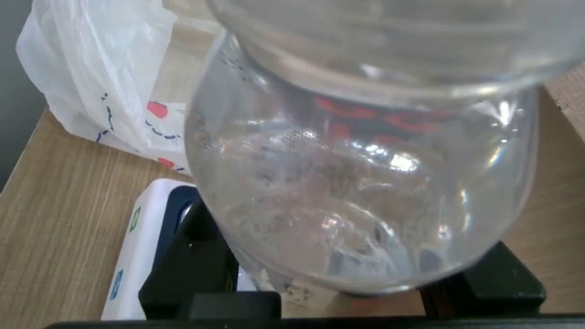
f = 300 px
> depth from camera for the spot at (42, 90)
No need to be exact.
The depth is 0.23 m.
> Please compare the spot at (38, 19) and the spot at (125, 116) and say which is nearer to the camera.
Closer: the spot at (125, 116)
> What's the depth to the spot at (111, 68)? No need to be exact.
0.19 m, roughly.
